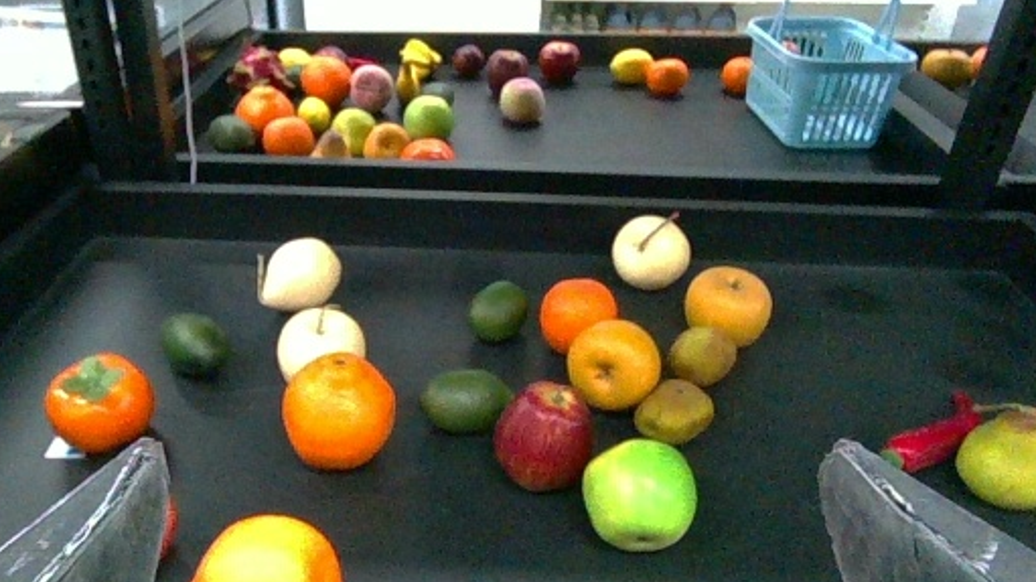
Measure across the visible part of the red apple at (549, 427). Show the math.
Physical size ≈ 8.8 cm
Endpoints: (521, 485), (569, 388)
Size in the image = √((569 − 521)² + (485 − 388)²) = 108 px
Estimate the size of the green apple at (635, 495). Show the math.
Physical size ≈ 8.5 cm
Endpoints: (582, 495), (698, 495)
Size in the image = 698 − 582 = 116 px
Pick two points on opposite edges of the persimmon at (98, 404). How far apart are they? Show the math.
Physical size ≈ 8.4 cm
Endpoints: (58, 432), (144, 374)
Size in the image = √((144 − 58)² + (432 − 374)²) = 104 px
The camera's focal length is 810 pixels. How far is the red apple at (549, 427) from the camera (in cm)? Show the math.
Depth = focal length × physical size ÷ size in the image = 810 × 8.8 ÷ 108 = 66.0 cm
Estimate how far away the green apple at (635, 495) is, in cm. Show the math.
Depth = focal length × physical size ÷ size in the image = 810 × 8.5 ÷ 116 = 59.4 cm
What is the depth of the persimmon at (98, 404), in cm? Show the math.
Depth = focal length × physical size ÷ size in the image = 810 × 8.4 ÷ 104 = 65.4 cm
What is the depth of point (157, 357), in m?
0.840
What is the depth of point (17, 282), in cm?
90.0
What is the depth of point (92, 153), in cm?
107.1
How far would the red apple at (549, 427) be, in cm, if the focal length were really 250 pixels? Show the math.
Depth = focal length × physical size ÷ size in the image = 250 × 8.8 ÷ 108 = 20.4 cm
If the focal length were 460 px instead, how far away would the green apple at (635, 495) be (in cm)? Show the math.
Depth = focal length × physical size ÷ size in the image = 460 × 8.5 ÷ 116 = 33.7 cm
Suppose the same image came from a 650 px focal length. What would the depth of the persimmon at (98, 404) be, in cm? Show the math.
Depth = focal length × physical size ÷ size in the image = 650 × 8.4 ÷ 104 = 52.5 cm
